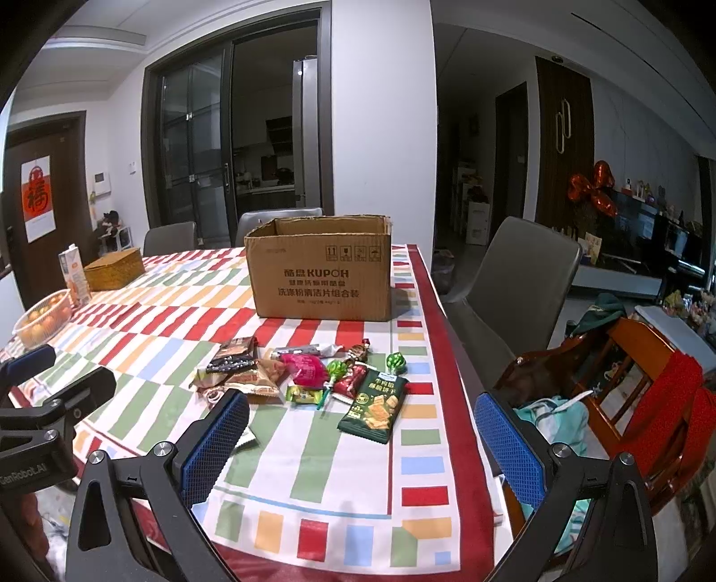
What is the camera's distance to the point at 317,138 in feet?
4.69

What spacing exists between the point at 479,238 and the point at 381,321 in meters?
3.50

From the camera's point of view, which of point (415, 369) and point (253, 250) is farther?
point (253, 250)

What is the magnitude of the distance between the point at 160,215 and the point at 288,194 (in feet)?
6.32

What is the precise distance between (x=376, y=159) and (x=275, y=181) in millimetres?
2750

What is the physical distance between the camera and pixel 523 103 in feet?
6.27

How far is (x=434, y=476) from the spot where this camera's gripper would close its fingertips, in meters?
0.16

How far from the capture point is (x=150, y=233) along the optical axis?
3.217 feet

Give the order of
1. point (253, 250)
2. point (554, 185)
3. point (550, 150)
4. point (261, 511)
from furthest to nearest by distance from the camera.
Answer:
point (554, 185)
point (550, 150)
point (253, 250)
point (261, 511)

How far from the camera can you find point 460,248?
3326 mm

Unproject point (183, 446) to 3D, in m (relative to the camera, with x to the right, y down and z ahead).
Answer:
(-0.054, 0.042, 0.063)

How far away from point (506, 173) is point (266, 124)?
3.26m

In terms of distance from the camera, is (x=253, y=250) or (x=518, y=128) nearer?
(x=253, y=250)

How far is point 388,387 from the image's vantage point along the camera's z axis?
301 mm

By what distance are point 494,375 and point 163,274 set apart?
1.04m

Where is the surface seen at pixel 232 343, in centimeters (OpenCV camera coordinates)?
(-18.6, 5.0, 36.4)

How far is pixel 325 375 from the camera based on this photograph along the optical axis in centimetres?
32.2

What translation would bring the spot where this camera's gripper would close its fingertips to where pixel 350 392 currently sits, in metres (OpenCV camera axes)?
(-0.014, 0.058, 0.171)

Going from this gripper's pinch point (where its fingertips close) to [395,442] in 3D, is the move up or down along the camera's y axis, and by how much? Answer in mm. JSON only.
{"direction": "down", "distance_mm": 99}

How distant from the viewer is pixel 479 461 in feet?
0.72

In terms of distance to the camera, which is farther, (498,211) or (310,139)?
(498,211)

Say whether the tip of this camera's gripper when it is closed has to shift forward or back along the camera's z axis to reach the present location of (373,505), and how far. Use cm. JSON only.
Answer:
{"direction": "forward", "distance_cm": 6.1}

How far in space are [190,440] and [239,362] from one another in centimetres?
25.1

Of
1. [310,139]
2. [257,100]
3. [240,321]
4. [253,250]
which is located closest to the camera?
[253,250]

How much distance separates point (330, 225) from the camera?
52.1 centimetres

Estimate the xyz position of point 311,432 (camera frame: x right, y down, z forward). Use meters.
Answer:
(-0.053, 0.130, 0.266)

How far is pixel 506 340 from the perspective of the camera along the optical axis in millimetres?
770
